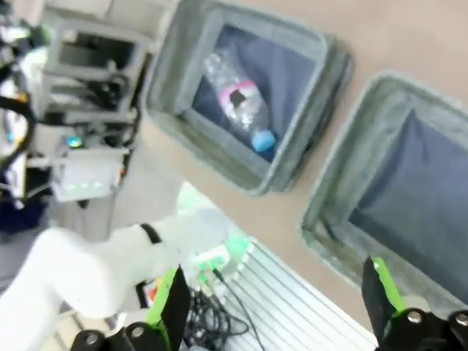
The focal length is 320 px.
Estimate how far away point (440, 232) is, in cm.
34.6
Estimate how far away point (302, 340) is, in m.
0.646
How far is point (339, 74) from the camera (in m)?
0.374
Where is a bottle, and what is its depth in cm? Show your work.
Pixel: (244, 106)
Endpoints: (222, 110), (259, 91)
Size in pixels = sqrt((259 - 222)^2 + (110 - 91)^2) = 42 px
Physical size: about 6.0 cm
Depth = focal length * physical size / size in pixels = 320 * 6.0 / 42 = 45.7 cm
